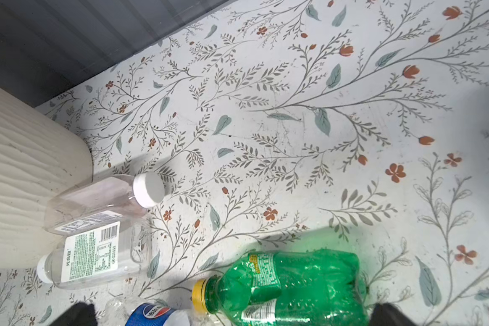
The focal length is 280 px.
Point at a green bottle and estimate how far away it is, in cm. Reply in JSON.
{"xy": [286, 295], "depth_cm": 23.3}
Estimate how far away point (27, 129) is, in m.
0.373
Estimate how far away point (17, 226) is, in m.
0.354
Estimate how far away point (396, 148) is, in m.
0.276
